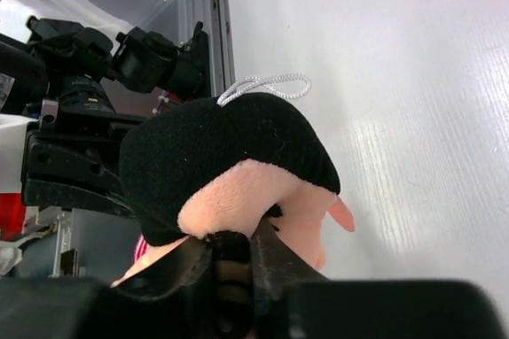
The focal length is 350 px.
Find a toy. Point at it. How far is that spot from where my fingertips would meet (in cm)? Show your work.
Where the fingertips would meet: pixel (237, 216), depth ~ 14.9 cm
Toy: pixel (214, 165), depth ~ 11.6 cm
Ahead = object depth - fingertip depth = 11.6 - 14.9 = -3.3 cm
Right of the fingertips ~ -0.7 cm
Down from the fingertips ~ -2.1 cm
Total distance = sqrt(ahead**2 + right**2 + down**2) = sqrt((-3.3)**2 + (-0.7)**2 + (-2.1)**2) = 4.0 cm
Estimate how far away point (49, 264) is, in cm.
86.2
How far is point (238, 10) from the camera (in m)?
0.571
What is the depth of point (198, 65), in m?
0.586
